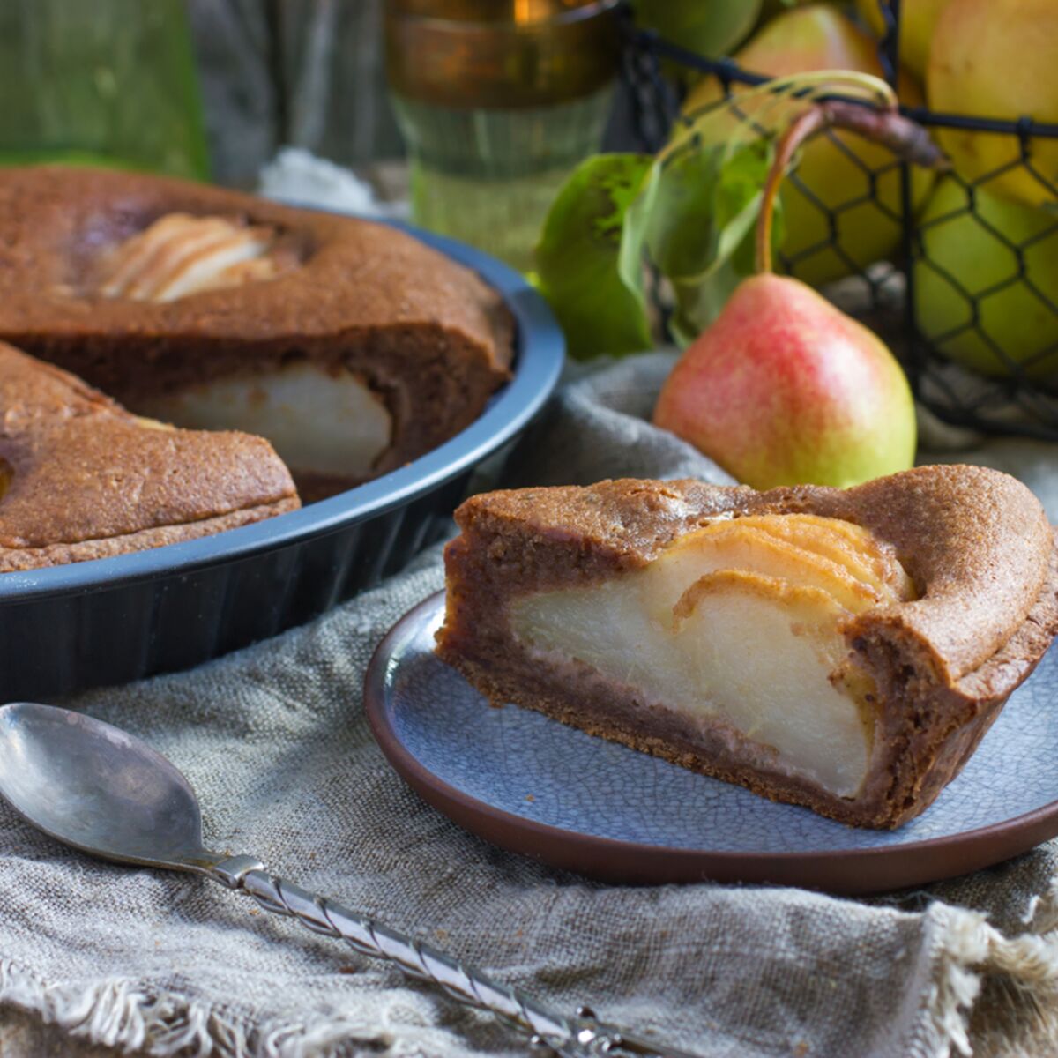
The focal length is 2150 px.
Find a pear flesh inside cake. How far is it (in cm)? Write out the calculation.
Location: (741, 638)
Opposite edges: (513, 603), (868, 676)
Apparent span = sqrt((868 - 513)**2 + (676 - 603)**2) = 362 px
Real span ~ 7.1 cm
Distance from the camera = focal length * real span / apparent span = 2150 * 7.1 / 362 = 42.2 cm
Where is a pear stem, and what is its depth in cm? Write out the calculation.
Location: (856, 122)
Opposite edges: (761, 199), (903, 116)
Apparent span = sqrt((903 - 761)**2 + (199 - 116)**2) = 164 px
Real span ~ 4.0 cm
Distance from the camera = focal length * real span / apparent span = 2150 * 4.0 / 164 = 52.4 cm
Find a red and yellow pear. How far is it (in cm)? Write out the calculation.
Location: (793, 366)
Opposite edges: (771, 487), (838, 102)
Apparent span = sqrt((838 - 771)**2 + (487 - 102)**2) = 391 px
Real span ~ 9.2 cm
Distance from the camera = focal length * real span / apparent span = 2150 * 9.2 / 391 = 50.6 cm
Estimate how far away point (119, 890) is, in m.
0.40
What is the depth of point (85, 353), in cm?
53.6
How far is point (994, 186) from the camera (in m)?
0.53
